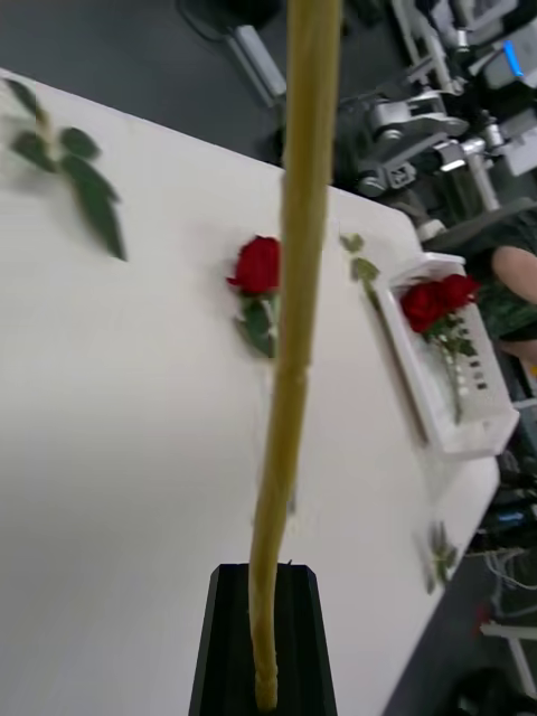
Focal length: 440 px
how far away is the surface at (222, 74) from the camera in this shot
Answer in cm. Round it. It's roughly 210 centimetres from the lens.
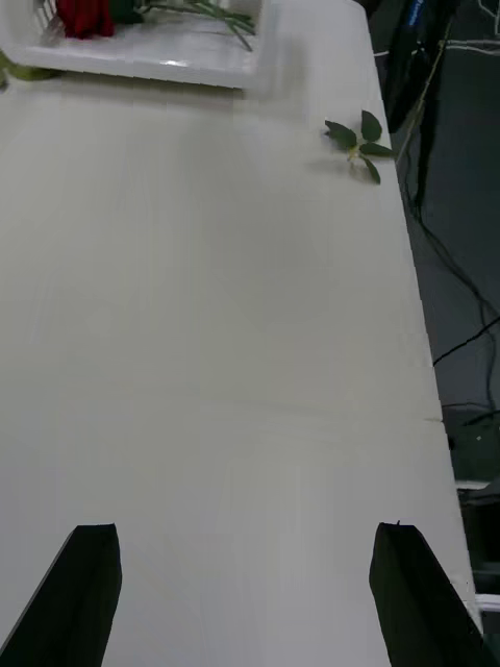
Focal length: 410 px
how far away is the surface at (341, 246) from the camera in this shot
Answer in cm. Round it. It's roughly 45 centimetres from the lens.
